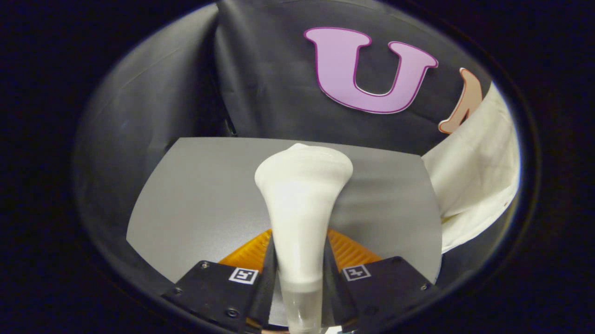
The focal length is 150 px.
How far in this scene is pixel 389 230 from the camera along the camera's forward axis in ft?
0.59

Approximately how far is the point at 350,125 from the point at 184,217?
558mm

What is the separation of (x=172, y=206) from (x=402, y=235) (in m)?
0.40

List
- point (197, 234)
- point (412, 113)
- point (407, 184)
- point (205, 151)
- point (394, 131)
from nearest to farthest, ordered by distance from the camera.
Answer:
point (197, 234), point (407, 184), point (205, 151), point (412, 113), point (394, 131)

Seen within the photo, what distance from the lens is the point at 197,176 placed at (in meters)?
0.25

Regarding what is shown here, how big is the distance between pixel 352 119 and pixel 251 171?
1.315ft

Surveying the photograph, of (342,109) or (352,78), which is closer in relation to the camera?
(352,78)

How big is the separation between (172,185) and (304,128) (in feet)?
1.52

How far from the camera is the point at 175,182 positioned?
0.24 m

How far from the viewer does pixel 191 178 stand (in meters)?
0.25

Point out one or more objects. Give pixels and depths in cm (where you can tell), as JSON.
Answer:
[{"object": "grey table", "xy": [199, 203], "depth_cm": 21.7}, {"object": "white garment steamer", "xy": [301, 203]}, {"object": "cream-white garment", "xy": [474, 181]}]

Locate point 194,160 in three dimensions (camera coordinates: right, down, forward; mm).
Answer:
(-236, -33, 279)

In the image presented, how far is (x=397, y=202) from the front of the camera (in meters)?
0.21

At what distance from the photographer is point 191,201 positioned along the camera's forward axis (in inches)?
8.63

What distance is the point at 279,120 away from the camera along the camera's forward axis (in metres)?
0.51

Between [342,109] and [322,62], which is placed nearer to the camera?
[322,62]

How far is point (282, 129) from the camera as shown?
1.770 feet

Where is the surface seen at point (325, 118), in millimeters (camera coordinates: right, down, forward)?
(88, -215, 486)
